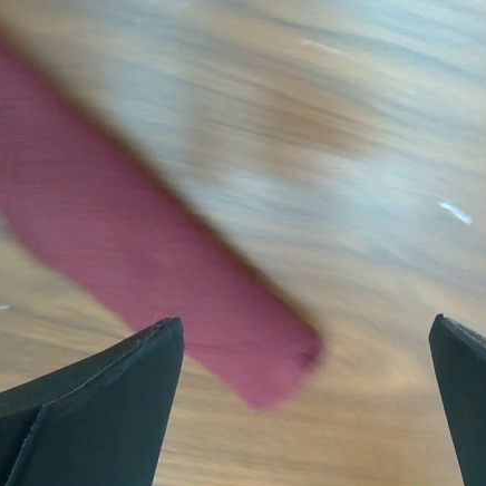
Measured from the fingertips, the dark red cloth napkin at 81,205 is 11 cm away.
